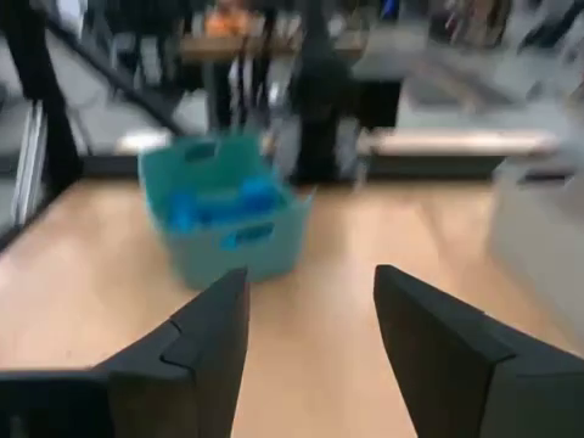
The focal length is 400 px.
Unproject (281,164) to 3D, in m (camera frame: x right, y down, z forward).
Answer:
(-0.015, -0.074, 0.538)

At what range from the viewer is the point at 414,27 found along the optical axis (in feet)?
17.104

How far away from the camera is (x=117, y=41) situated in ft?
5.791

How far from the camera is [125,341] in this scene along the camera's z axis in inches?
12.31

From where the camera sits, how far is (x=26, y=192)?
47.3 cm

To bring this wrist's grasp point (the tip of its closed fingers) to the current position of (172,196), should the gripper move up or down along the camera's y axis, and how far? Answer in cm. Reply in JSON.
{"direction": "up", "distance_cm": 4.4}

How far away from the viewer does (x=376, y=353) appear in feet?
0.999

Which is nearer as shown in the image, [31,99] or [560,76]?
[31,99]

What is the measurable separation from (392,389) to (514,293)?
161 millimetres

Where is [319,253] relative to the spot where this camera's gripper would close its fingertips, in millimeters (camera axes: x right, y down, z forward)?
(21, 18, 298)

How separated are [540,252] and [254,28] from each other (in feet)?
5.200

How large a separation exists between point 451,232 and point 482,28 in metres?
5.608

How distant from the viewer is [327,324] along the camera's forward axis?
0.329 m

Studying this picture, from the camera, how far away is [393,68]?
7.552 ft

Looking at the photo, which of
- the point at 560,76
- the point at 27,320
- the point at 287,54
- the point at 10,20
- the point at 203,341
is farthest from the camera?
the point at 560,76

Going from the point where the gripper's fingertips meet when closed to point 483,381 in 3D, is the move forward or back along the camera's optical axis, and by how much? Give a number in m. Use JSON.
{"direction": "back", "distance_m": 0.048}

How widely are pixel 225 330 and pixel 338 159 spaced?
19.33 inches

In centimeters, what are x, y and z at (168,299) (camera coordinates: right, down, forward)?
(-11.2, 7.3, 35.2)

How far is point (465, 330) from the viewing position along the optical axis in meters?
0.070

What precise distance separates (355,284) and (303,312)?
61 millimetres

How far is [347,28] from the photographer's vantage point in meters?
0.484

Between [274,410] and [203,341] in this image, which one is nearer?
[203,341]

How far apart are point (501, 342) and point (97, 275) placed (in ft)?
1.279

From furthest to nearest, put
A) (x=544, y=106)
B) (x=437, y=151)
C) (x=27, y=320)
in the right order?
(x=544, y=106) → (x=437, y=151) → (x=27, y=320)

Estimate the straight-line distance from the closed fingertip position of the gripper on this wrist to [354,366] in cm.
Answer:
21.0

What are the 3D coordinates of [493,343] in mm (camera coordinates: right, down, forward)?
(33, 20, 65)

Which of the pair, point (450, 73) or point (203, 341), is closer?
point (203, 341)
